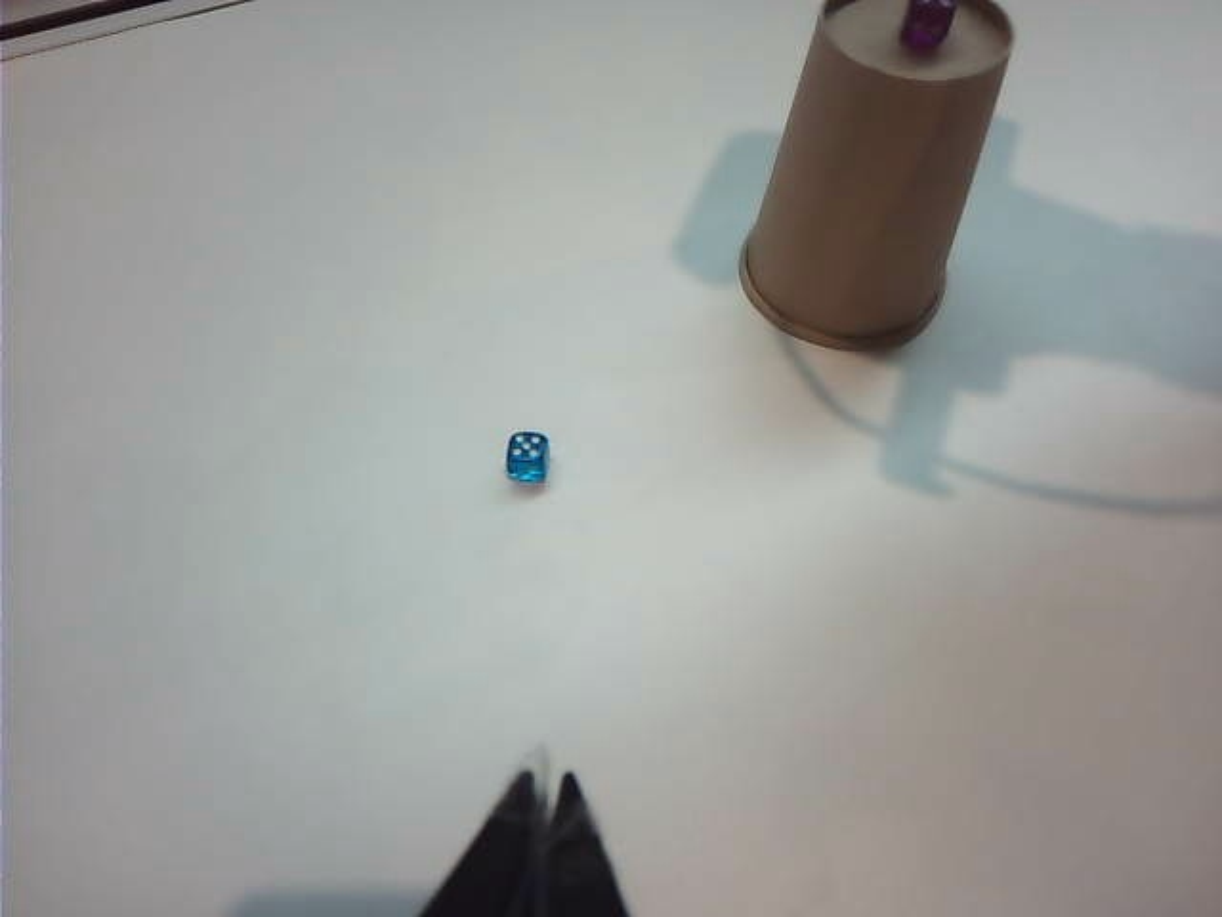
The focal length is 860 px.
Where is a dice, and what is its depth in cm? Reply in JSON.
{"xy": [527, 447], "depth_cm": 26.0}
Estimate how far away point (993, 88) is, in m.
0.238
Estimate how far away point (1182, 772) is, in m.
0.222
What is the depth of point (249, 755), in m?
0.222
